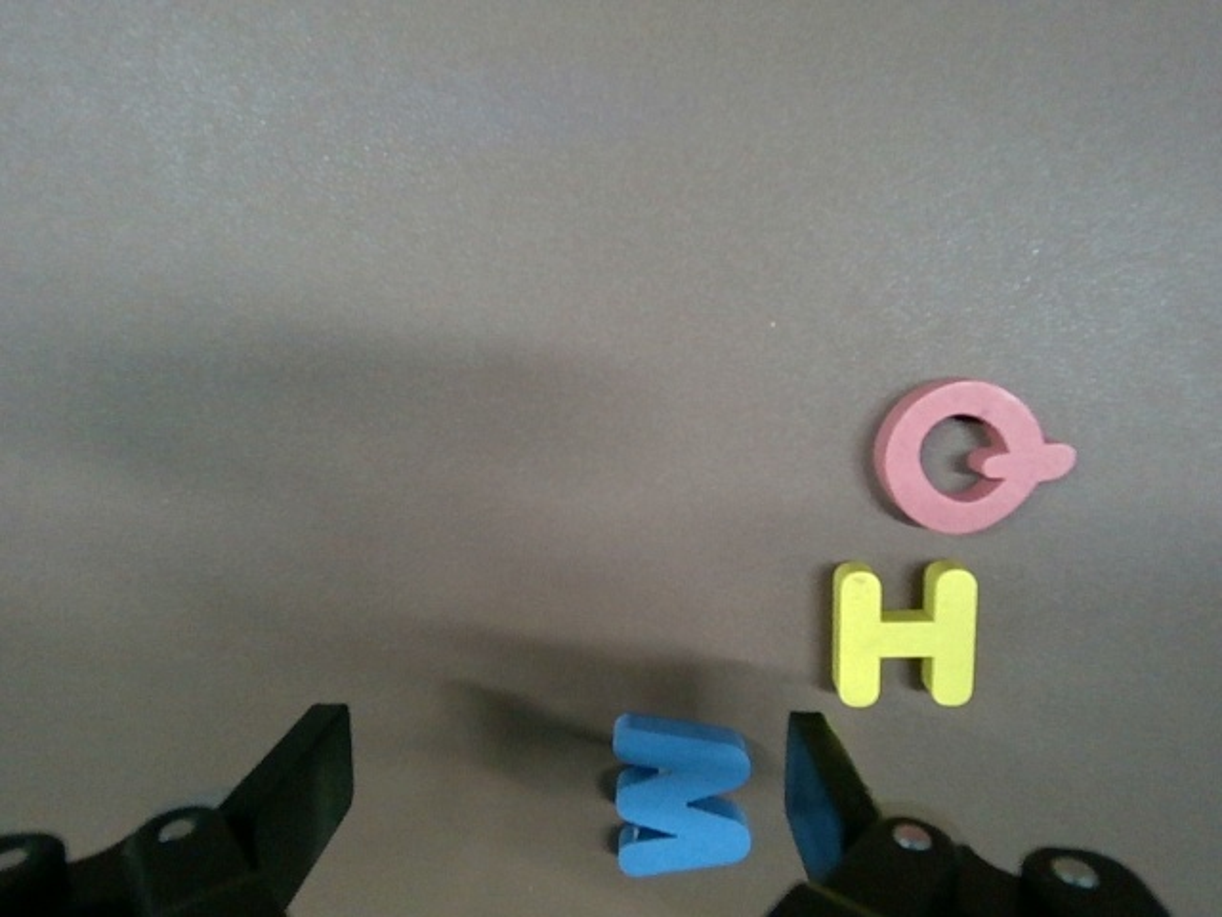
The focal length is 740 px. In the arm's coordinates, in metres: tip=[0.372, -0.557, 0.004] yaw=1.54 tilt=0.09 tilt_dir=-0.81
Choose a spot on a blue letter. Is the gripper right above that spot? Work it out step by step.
Blue letter: pixel (678, 795)
Where the gripper would land: (575, 726)
Error right in the picture ≈ 0.024 m
Error up in the picture ≈ -0.011 m
Picture right, in the arm's axes = (cos(yaw), sin(yaw)) = (cos(1.54), sin(1.54)) = (0.031, 1.000)
Picture up, in the arm's axes = (-sin(yaw), cos(yaw)) = (-1.000, 0.031)
Move = error right × picture right + error up × picture up = 0.024 × (0.031, 1.000) + (-0.011) × (-1.000, 0.031) = (0.012, 0.024) m
Goal = tip + move = (0.372, -0.557) + (0.012, 0.024) = (0.384, -0.533) m
Distance to move = √(0.012² + 0.024²) = 0.027 m
Lined up (within 0.02 m)? 0.027 ≥ 0.02, so no
